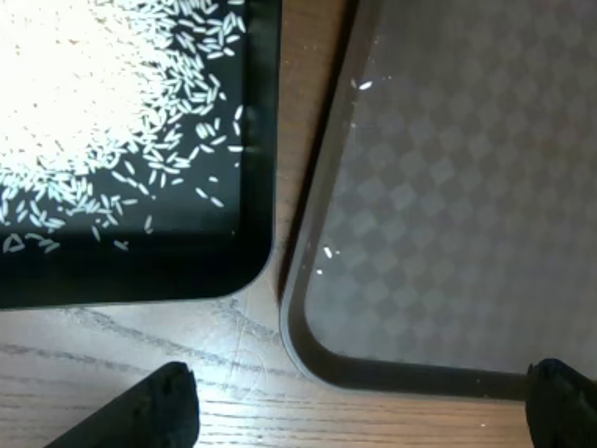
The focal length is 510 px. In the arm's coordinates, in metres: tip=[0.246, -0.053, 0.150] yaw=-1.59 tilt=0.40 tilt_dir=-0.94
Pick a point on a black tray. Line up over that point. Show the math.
Black tray: pixel (505, 174)
Going straight down, the gripper lands at: (251, 214)
Error right in the image ≈ 0.141 m
Error up in the image ≈ 0.012 m
Image right, in the arm's axes = (cos(yaw), sin(yaw)) = (cos(-1.59), sin(-1.59)) = (-0.019, -1.000)
Image up, in the arm's axes = (-sin(yaw), cos(yaw)) = (1.000, -0.019)
Move = error right × image right + error up × image up = 0.141 × (-0.019, -1.000) + 0.012 × (1.000, -0.019) = (0.009, -0.141) m
Goal = tip + move = (0.246, -0.053) + (0.009, -0.141) = (0.255, -0.194) m
Length of the move = √(0.009² + (-0.141)²) = 0.141 m
Already lined up (within 0.02 m)? 0.141 ≥ 0.02, so no
